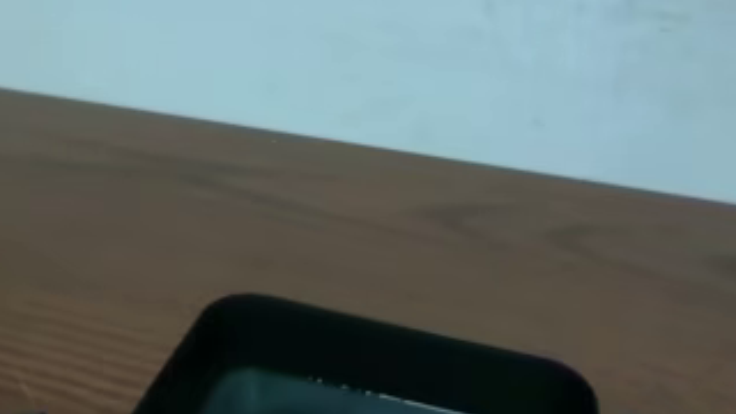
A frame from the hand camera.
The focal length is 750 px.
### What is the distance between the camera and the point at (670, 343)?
I'd say 447 millimetres.

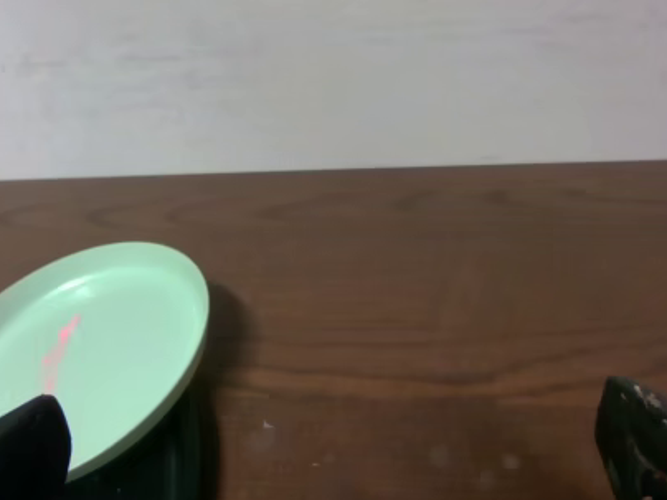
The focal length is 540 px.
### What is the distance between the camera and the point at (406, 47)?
I'd say 543 millimetres.

